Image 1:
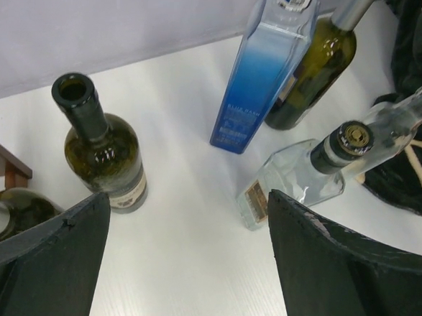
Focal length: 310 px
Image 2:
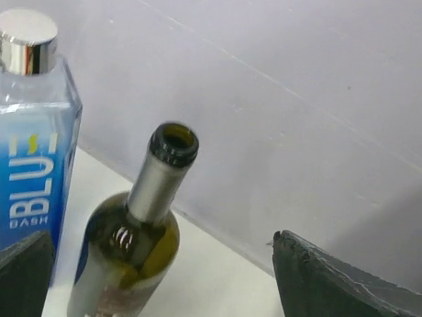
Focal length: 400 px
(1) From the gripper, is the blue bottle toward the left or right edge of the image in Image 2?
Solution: left
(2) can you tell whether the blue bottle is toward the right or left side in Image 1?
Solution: right
